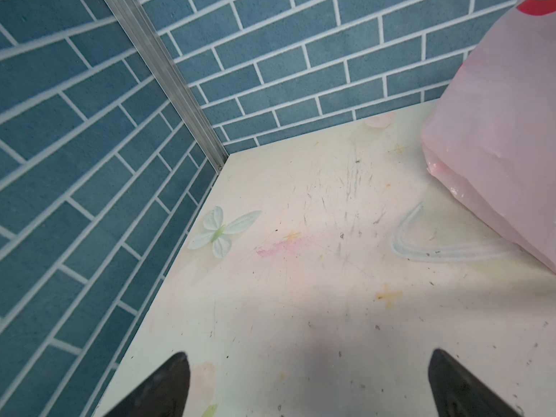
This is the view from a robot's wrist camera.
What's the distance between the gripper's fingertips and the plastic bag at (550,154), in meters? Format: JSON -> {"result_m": 0.190}
